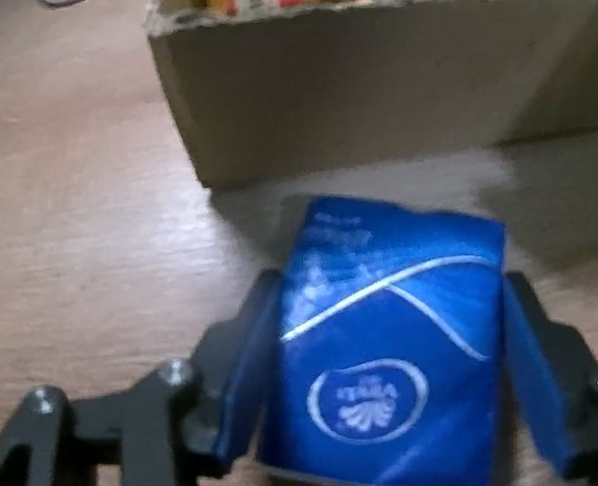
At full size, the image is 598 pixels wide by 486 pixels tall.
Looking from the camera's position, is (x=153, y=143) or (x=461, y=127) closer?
(x=461, y=127)

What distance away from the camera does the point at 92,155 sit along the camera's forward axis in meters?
0.17

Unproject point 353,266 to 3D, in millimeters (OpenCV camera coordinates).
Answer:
(13, 6, 114)

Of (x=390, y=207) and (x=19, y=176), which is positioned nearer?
(x=390, y=207)

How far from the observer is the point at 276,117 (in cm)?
12.2

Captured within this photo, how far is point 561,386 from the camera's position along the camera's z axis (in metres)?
0.07

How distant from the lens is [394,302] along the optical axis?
10.8 centimetres

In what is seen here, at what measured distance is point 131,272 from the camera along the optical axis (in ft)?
0.48

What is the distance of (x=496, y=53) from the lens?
0.11m

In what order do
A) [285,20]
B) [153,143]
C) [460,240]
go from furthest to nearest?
[153,143] > [460,240] > [285,20]

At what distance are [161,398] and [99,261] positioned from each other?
0.08m

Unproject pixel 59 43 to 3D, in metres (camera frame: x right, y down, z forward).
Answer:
(-0.131, -0.096, 0.210)

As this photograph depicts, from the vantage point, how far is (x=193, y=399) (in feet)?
0.27

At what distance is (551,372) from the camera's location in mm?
76

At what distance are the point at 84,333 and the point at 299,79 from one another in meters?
0.10

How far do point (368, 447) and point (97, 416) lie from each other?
5.6cm

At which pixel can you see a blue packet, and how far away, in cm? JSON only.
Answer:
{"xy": [389, 345], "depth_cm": 10.4}

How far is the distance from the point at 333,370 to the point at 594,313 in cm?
8.1
